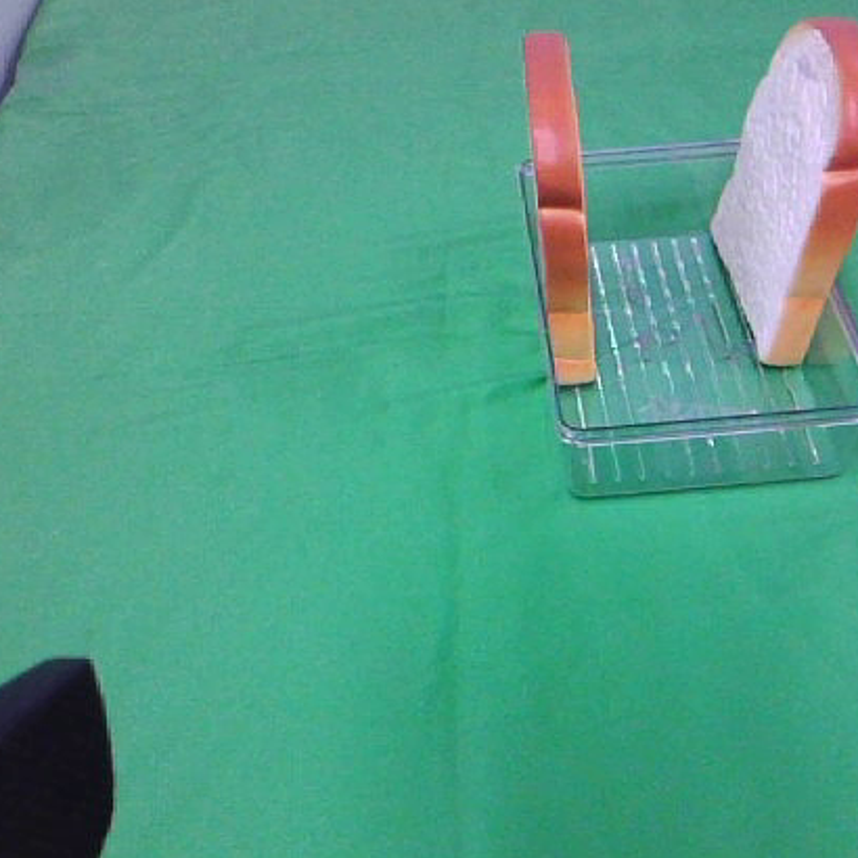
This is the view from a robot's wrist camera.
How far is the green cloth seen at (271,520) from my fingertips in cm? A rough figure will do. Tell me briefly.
Around 35 centimetres to the green cloth seen at (271,520).

